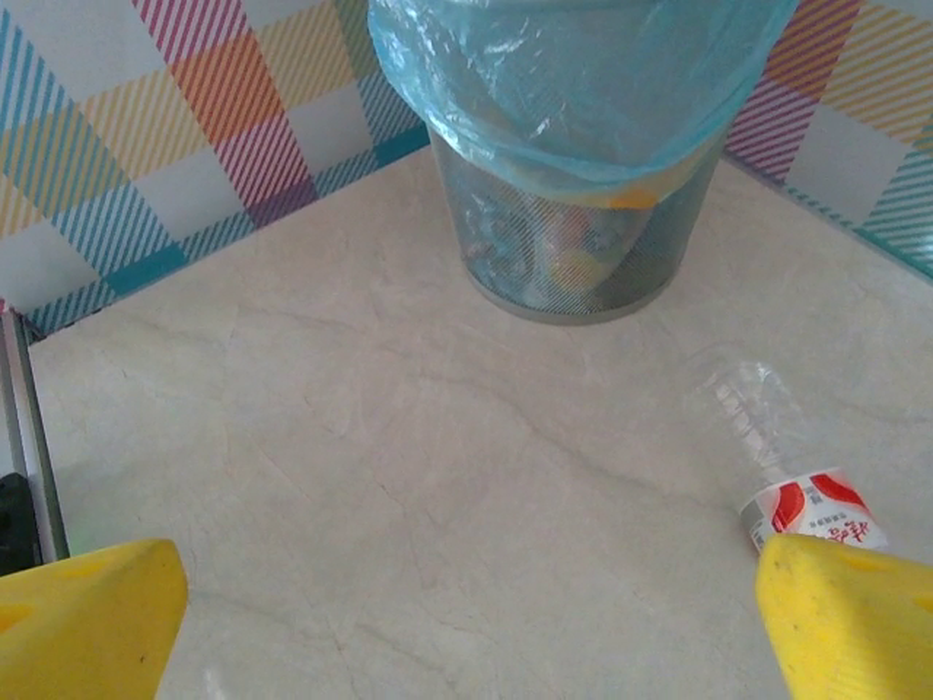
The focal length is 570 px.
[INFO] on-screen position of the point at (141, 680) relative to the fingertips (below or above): Below.
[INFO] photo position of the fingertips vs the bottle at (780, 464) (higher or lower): Lower.
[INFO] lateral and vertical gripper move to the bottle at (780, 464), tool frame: Right 22.7 centimetres; down 18.0 centimetres.
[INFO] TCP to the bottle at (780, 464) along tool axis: 26.3 centimetres.
